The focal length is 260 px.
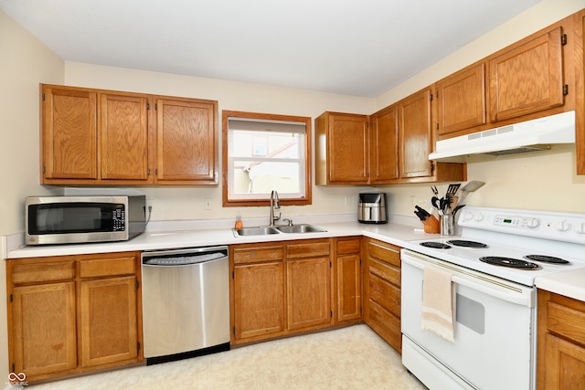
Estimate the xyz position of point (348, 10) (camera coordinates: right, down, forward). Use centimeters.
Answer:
(37, -121, 170)

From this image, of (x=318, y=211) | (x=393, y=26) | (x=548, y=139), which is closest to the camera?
(x=548, y=139)

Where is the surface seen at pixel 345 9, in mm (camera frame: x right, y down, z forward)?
(341, -1205, 1687)

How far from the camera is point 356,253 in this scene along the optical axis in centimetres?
250

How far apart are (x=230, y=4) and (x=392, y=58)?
147 centimetres

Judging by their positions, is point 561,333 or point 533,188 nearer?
point 561,333

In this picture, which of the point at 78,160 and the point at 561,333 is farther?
the point at 78,160

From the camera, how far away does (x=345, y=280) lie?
2.46 m

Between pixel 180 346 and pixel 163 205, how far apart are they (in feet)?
4.20

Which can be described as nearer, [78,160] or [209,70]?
[78,160]

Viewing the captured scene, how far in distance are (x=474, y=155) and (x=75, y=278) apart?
9.94ft

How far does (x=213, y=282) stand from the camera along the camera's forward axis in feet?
6.75

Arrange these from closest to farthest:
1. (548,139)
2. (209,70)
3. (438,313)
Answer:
(548,139), (438,313), (209,70)

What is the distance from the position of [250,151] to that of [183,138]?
0.78 meters

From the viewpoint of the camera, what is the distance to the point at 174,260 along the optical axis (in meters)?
1.97

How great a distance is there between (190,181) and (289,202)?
110 centimetres

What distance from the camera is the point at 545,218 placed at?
155 cm

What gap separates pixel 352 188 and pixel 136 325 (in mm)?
2536

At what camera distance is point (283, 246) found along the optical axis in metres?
2.28

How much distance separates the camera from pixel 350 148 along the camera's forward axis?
285cm

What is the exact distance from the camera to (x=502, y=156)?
1.90 m

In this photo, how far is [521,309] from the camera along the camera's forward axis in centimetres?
119

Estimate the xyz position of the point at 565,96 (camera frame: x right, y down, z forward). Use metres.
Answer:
(1.39, -0.50, 1.32)
